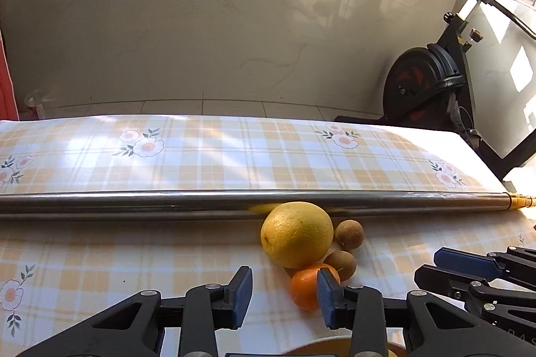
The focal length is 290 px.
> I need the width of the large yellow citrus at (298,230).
0.056 m
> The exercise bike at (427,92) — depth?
1.019 m
